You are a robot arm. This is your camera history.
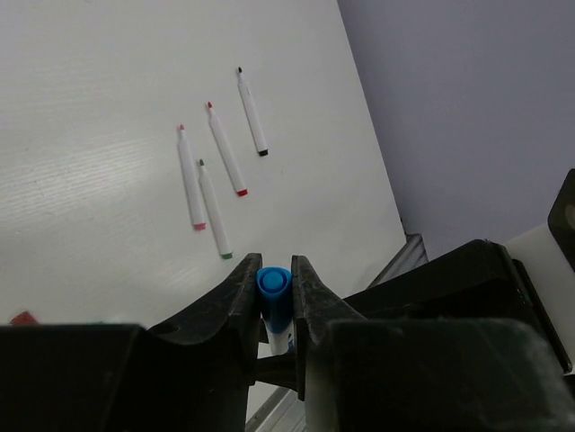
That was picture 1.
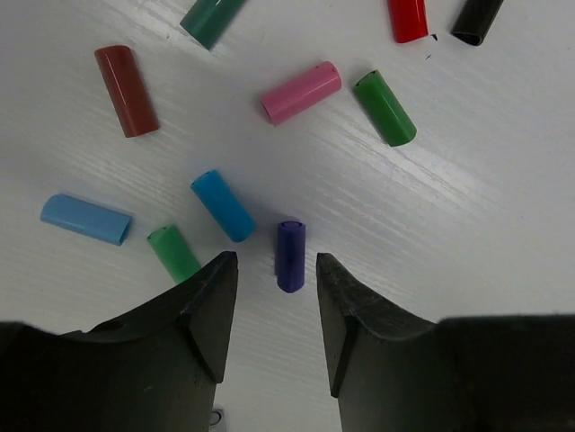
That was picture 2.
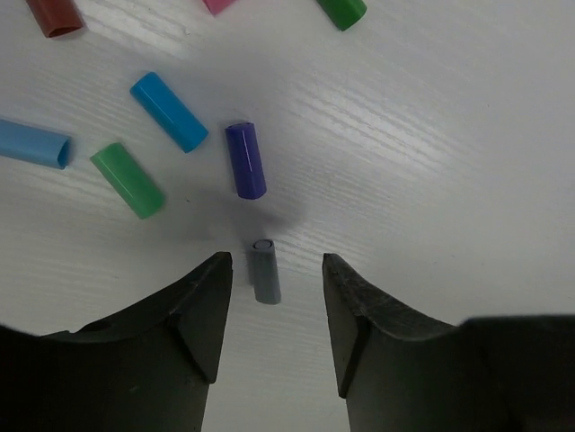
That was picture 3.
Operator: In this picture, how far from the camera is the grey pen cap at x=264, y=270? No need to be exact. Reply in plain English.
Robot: Roughly 17 centimeters from the viewpoint.
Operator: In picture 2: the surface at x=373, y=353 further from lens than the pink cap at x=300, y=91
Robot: No
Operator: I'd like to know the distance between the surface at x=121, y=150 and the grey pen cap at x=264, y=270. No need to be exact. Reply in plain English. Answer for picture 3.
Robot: They're about 8 centimeters apart.
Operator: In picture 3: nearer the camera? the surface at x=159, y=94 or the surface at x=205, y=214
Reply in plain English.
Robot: The closer one is the surface at x=159, y=94.
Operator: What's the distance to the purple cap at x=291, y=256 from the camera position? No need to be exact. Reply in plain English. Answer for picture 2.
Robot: About 15 centimeters from the camera.
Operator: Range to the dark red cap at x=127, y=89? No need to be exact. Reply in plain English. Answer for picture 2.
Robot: That's 12 centimeters.
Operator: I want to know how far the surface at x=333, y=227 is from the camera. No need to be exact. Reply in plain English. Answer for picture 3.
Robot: Approximately 17 centimeters.
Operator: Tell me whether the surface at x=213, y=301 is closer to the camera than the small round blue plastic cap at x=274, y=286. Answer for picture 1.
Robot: Yes
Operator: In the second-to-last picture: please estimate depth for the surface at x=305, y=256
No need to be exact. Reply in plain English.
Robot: It's 16 centimeters away.
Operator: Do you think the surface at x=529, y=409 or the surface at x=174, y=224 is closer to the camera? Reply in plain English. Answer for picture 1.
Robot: Pretty sure it's the surface at x=529, y=409.
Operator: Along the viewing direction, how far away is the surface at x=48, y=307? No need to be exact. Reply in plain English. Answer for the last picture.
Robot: The depth is 15 centimeters.
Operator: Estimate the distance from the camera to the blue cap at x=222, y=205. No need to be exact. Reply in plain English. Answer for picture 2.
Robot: 14 centimeters or so.
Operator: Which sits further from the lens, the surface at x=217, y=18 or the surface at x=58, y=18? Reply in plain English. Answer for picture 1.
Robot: It's the surface at x=217, y=18.
